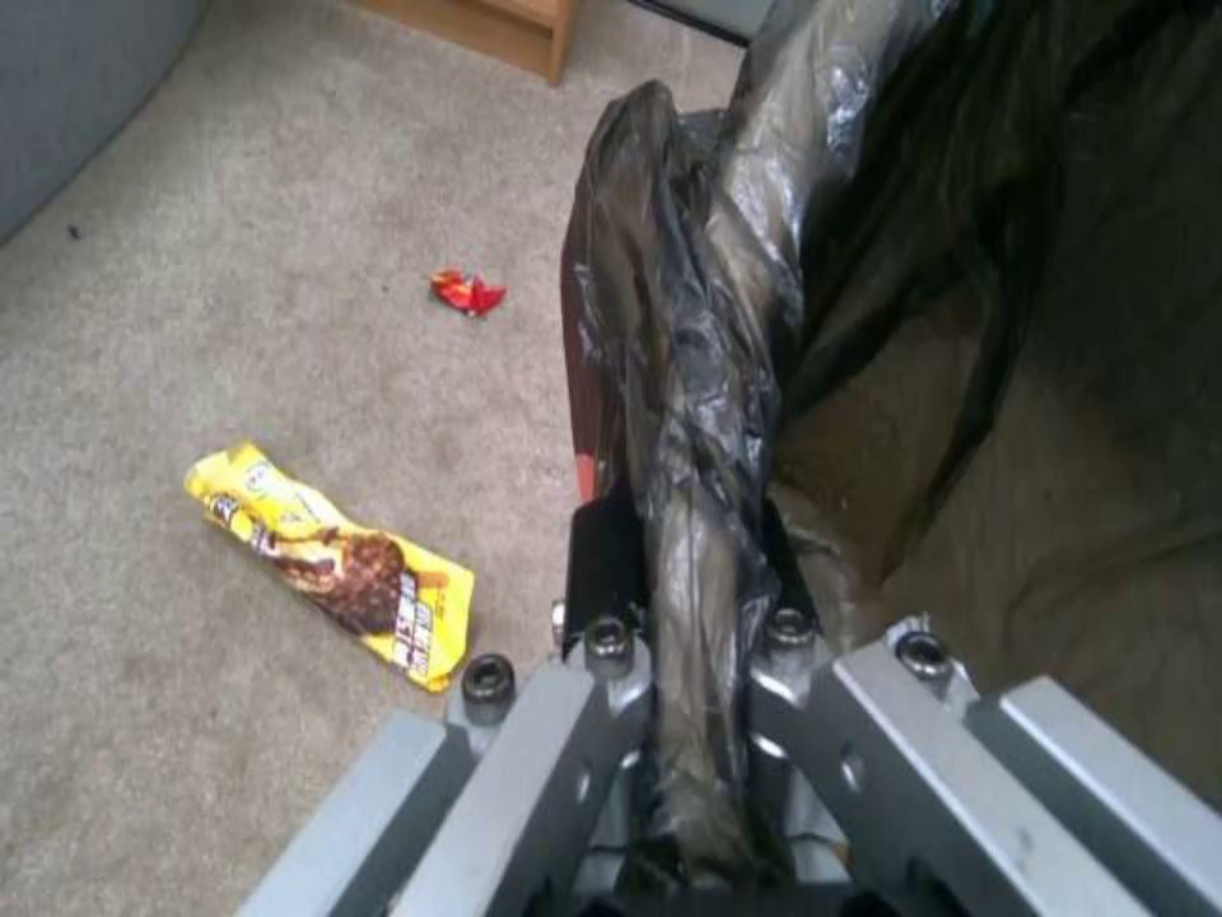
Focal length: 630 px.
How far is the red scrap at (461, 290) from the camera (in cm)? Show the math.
Real span ~ 7.0 cm
Edges: (430, 279), (499, 304)
Span in the image = sqrt((499 - 430)**2 + (304 - 279)**2) = 73 px
Depth = focal length * real span / span in the image = 630 * 7.0 / 73 = 60.4 cm
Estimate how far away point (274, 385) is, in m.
0.512
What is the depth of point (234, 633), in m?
0.409
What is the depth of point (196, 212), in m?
0.582
